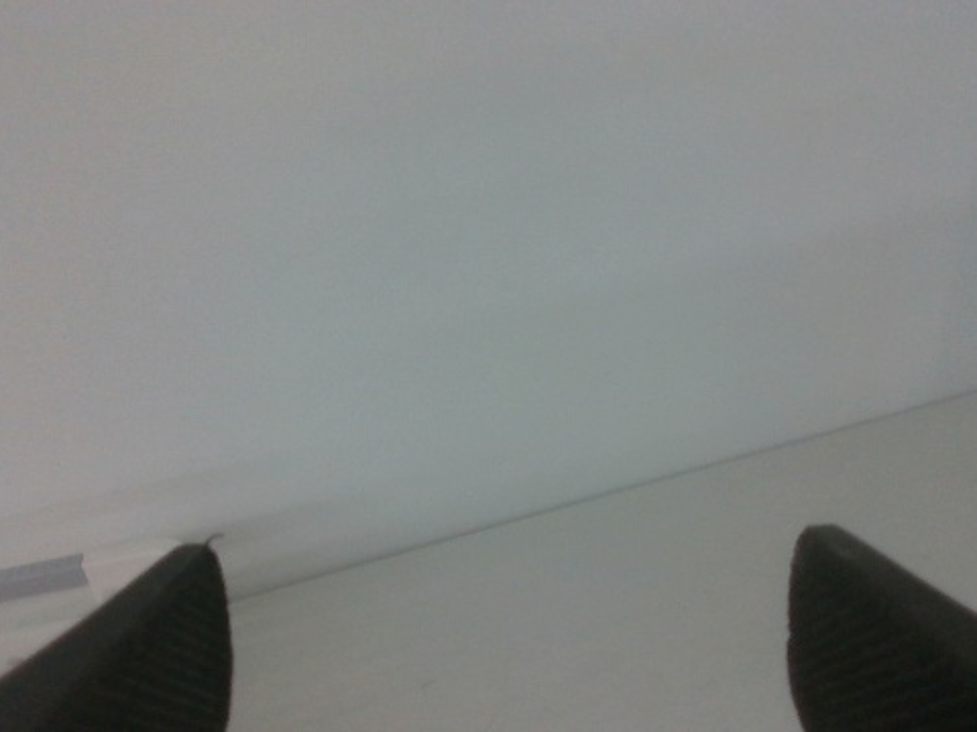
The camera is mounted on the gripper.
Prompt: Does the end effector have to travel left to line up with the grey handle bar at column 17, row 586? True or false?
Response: true

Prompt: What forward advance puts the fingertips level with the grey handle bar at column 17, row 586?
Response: 0.309 meters

